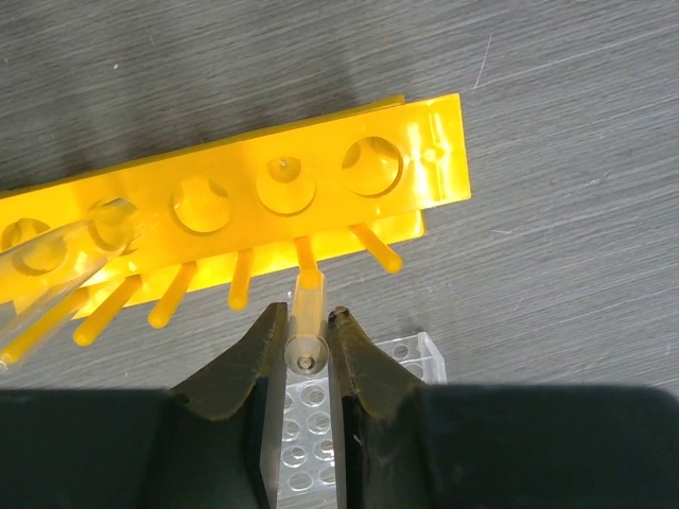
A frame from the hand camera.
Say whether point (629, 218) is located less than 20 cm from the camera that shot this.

no

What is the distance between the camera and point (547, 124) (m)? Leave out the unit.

0.263

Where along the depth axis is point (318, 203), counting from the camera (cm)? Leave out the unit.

16.7

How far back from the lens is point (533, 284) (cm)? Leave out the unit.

29.0

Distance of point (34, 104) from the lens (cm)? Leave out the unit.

22.6

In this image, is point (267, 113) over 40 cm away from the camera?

no

